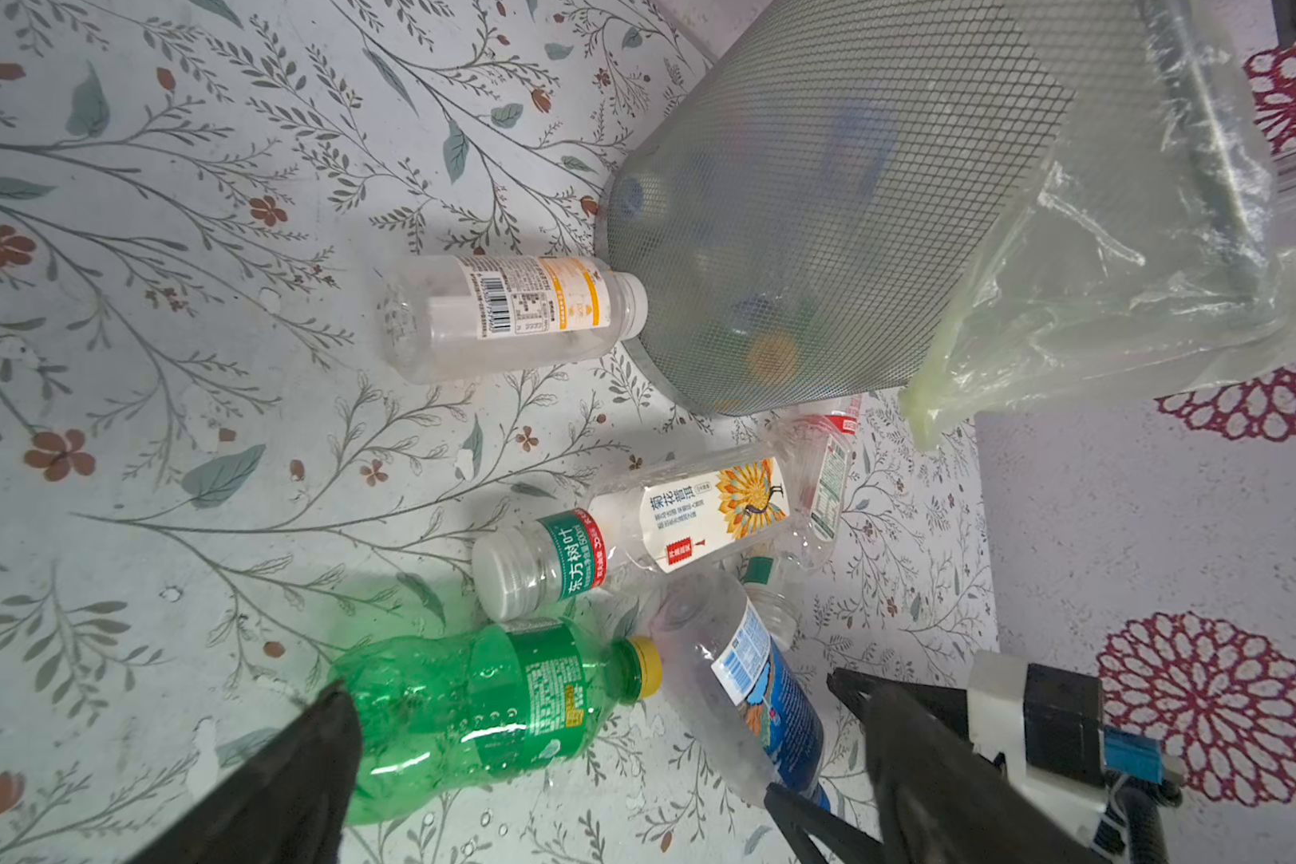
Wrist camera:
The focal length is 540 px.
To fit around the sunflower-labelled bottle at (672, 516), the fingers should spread 5.3 cm.
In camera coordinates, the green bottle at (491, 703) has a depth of 22.0 cm.
